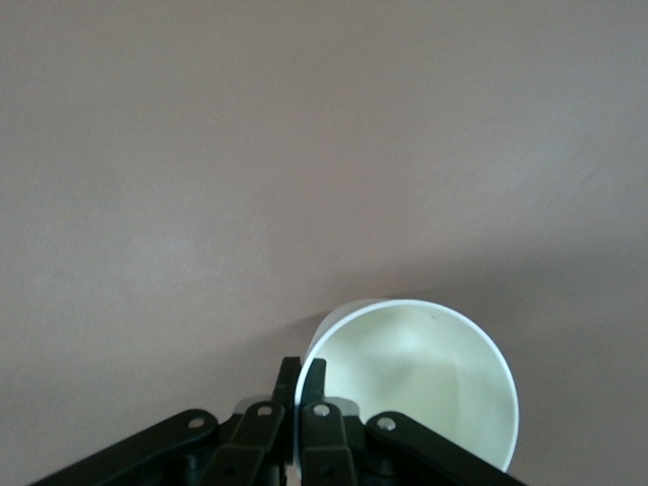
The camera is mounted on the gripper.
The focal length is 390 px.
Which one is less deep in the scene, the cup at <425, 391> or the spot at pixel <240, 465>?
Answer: The spot at pixel <240, 465> sits closer.
